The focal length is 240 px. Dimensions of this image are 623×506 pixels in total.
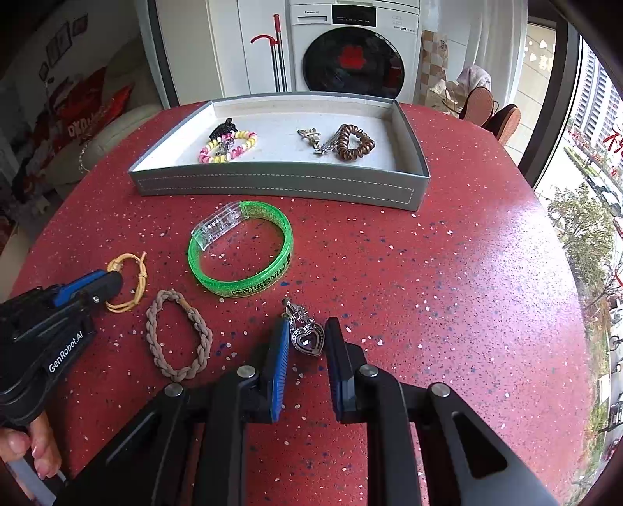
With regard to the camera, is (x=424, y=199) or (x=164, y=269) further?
(x=424, y=199)

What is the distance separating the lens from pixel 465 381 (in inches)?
4.19

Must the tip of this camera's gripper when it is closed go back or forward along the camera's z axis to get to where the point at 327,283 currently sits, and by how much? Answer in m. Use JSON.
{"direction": "forward", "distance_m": 0.020}

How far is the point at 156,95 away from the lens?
0.845 meters

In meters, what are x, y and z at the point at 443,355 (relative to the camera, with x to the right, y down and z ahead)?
(0.082, 0.054, 0.118)

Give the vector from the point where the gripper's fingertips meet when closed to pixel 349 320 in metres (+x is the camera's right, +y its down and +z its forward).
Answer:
(0.025, -0.005, 0.006)

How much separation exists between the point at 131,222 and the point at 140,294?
102 millimetres

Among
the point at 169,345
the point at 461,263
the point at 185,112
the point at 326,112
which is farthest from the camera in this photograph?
the point at 185,112

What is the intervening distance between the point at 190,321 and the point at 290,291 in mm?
67

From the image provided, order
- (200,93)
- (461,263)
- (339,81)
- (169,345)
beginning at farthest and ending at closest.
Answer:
(339,81) > (200,93) > (461,263) > (169,345)

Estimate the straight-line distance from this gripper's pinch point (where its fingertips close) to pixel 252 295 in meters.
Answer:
0.042

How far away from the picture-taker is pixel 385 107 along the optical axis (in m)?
0.275

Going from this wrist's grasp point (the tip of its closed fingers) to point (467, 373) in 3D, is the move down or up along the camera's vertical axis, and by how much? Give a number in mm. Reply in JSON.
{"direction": "down", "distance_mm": 29}

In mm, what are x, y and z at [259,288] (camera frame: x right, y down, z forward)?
(-28, 14, 144)

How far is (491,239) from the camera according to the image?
16.4 centimetres

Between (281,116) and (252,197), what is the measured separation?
0.183m

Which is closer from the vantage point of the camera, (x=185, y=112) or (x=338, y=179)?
(x=338, y=179)

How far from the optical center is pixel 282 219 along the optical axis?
16.4cm

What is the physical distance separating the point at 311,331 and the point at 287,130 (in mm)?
248

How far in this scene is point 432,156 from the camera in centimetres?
23.6

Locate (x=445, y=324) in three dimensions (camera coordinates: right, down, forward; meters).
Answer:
(0.088, 0.037, 0.129)

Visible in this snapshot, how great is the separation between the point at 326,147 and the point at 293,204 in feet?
0.282

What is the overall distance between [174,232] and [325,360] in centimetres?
15.8

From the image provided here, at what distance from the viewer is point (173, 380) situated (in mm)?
114

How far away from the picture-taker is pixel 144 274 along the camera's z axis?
0.507 feet

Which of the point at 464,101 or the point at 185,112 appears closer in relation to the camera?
the point at 185,112

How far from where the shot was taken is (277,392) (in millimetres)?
68
